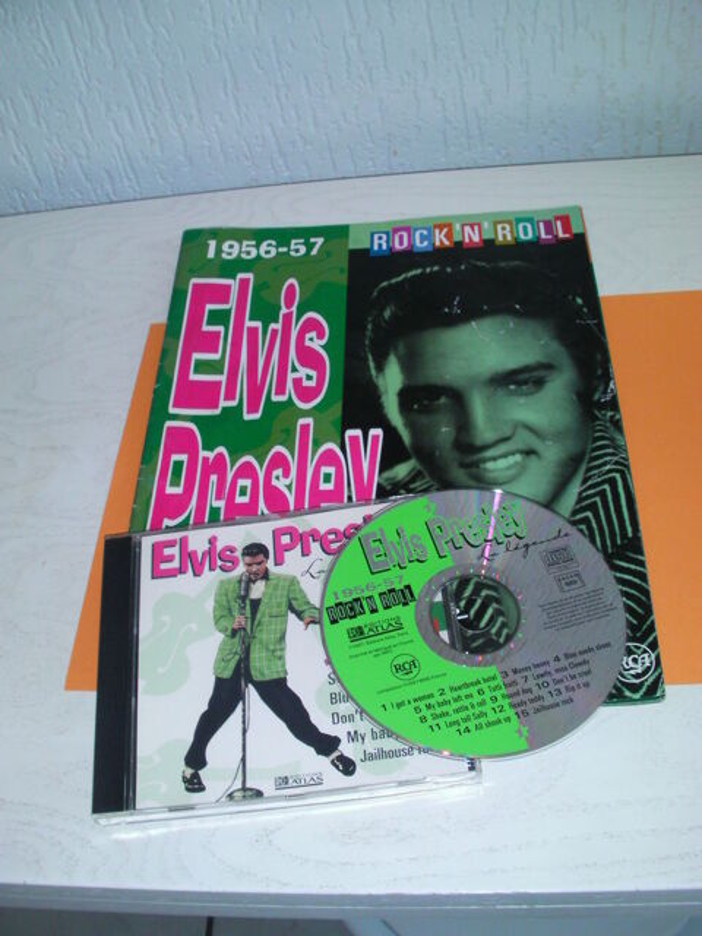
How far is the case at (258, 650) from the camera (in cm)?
41.3
